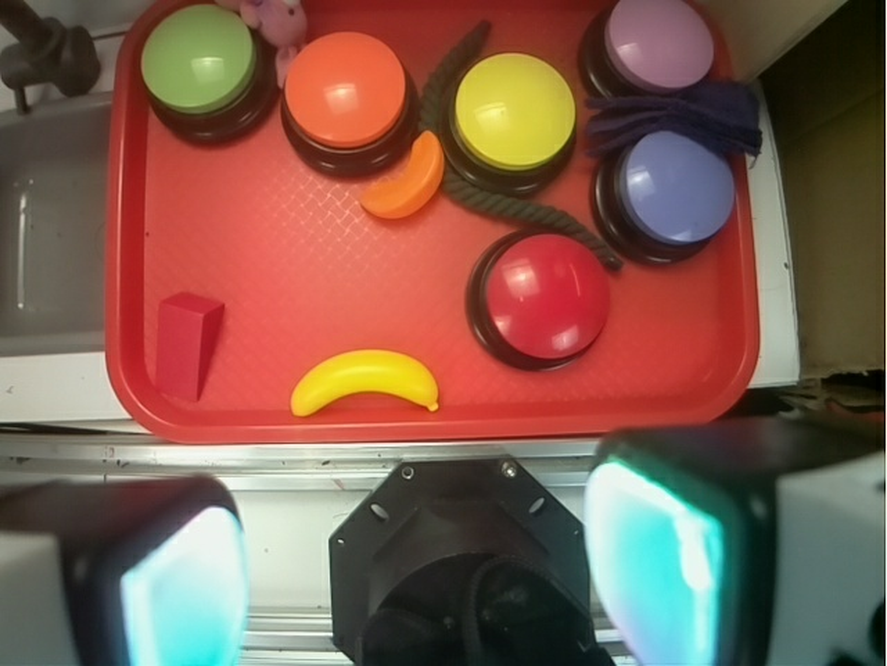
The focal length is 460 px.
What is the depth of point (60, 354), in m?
0.282
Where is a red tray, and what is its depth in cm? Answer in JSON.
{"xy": [276, 249], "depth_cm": 28.6}
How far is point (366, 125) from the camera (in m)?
0.262
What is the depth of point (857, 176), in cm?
24.8
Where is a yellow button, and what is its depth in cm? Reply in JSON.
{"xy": [514, 114], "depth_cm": 26.0}
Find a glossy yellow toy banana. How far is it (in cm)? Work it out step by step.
Position in the image: (362, 382)
Endpoints: (297, 385), (434, 379)
Size in pixels = sqrt((434 - 297)^2 + (385 - 379)^2) = 137 px
True size: about 8.2 cm
Distance from the camera = focal length * true size / size in pixels = 460 * 8.2 / 137 = 27.5 cm
